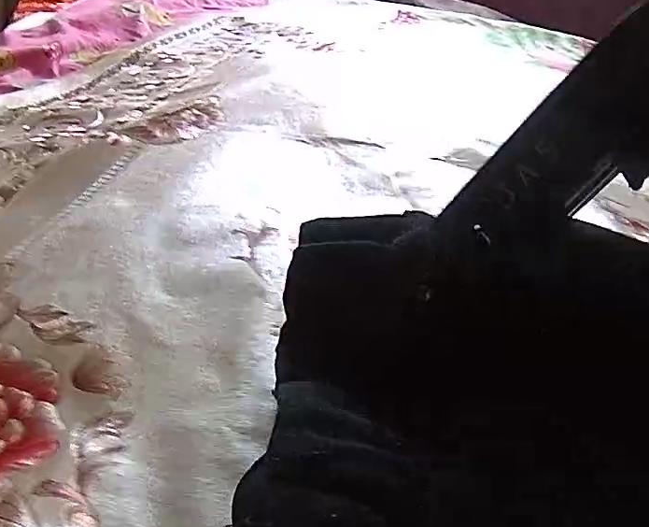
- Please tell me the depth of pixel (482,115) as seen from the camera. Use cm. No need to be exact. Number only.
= 57
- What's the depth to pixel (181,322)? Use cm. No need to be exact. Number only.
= 28
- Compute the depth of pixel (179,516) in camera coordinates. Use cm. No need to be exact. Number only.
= 19
